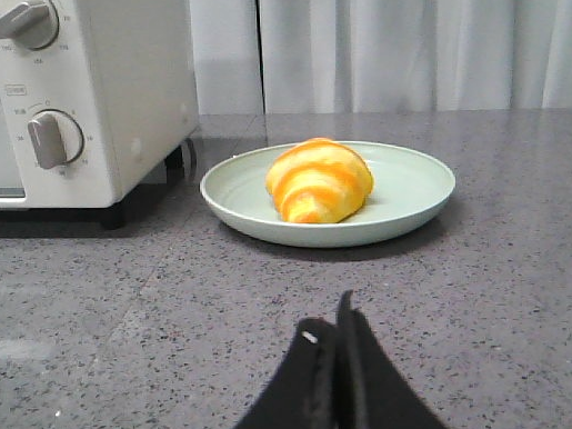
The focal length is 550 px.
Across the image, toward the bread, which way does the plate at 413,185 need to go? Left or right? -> left
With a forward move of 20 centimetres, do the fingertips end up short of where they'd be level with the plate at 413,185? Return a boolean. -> true
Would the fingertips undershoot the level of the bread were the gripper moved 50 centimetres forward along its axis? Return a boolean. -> false
